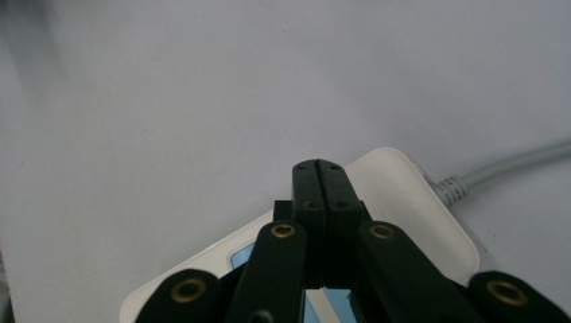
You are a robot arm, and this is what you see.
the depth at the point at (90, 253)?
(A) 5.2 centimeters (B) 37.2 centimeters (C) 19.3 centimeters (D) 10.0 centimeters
(C)
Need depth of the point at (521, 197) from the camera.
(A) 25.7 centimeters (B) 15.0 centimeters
(B)
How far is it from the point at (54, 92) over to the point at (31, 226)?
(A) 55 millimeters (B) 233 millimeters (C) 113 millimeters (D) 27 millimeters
(C)
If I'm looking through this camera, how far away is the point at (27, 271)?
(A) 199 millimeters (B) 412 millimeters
(A)
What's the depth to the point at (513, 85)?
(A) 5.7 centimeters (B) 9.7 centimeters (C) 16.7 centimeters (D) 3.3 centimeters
(C)
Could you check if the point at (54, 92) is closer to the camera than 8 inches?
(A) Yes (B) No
(B)
